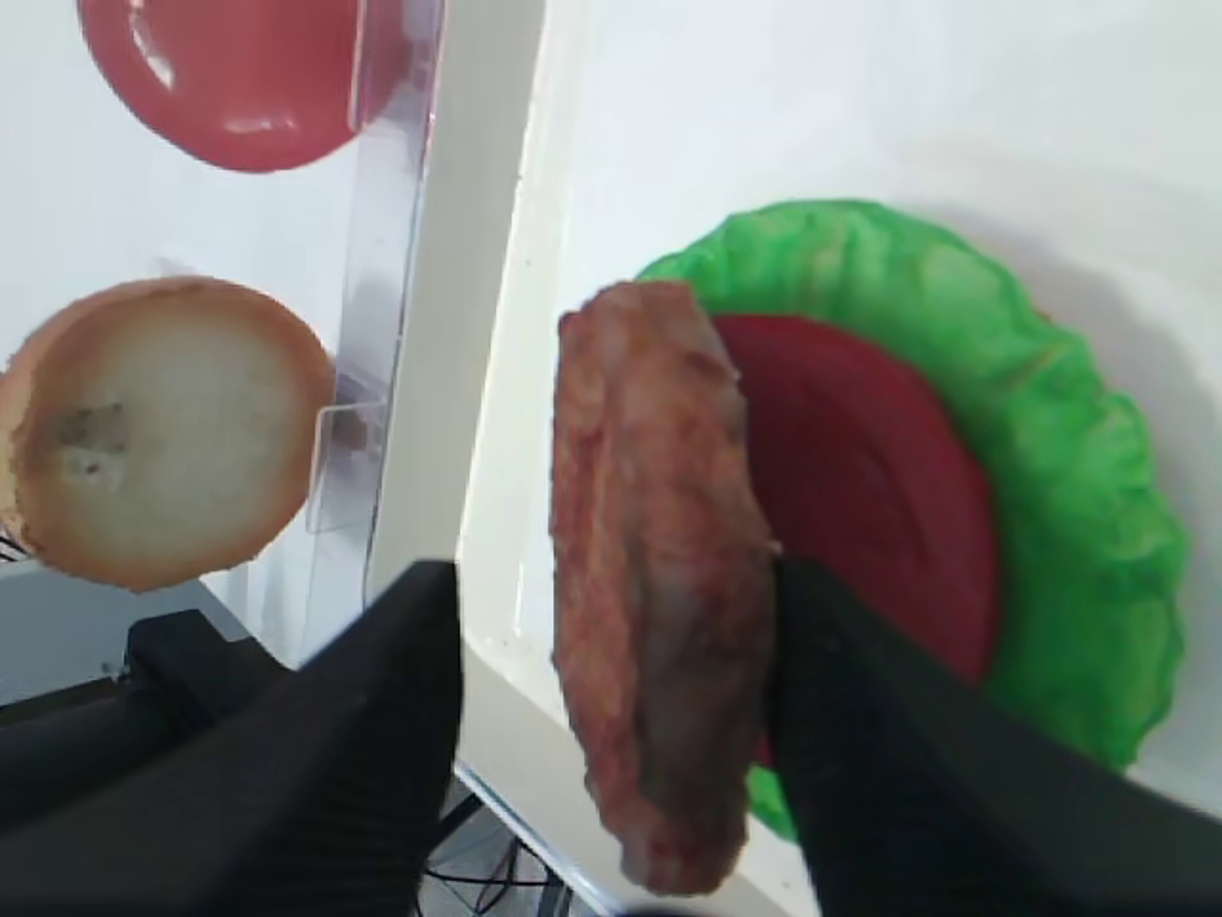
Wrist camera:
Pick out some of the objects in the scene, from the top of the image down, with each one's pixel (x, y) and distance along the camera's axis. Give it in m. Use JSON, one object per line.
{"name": "red plastic bowl", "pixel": [235, 85], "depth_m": 0.234}
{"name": "clear plastic container", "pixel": [94, 197], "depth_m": 0.441}
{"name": "toy burger bun", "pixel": [155, 434], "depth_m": 0.264}
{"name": "red toy tomato slice", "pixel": [858, 467], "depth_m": 0.152}

